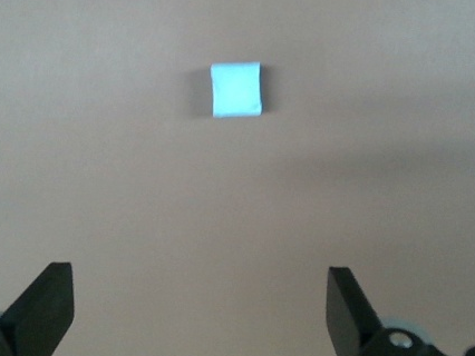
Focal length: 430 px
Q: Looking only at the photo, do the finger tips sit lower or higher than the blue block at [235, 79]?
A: lower
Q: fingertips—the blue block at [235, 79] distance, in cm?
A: 37.5
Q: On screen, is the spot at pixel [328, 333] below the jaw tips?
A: yes
